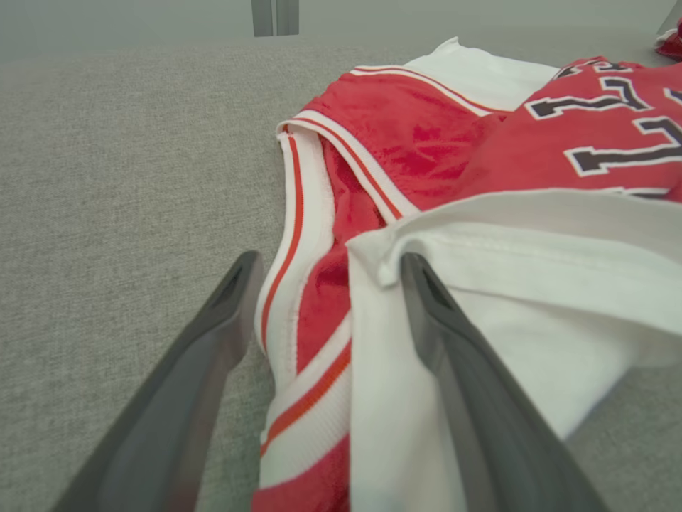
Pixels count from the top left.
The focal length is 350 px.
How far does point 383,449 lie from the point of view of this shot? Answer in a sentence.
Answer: Point 383,449 is at a depth of 83mm.
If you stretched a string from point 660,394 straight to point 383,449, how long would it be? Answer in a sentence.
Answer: The direct distance between point 660,394 and point 383,449 works out to 124mm.
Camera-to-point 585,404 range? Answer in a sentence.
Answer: Relative to the camera, point 585,404 sits at a depth of 89mm.
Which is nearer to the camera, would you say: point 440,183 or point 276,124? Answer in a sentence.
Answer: Between point 440,183 and point 276,124, the lens is nearest to point 440,183.
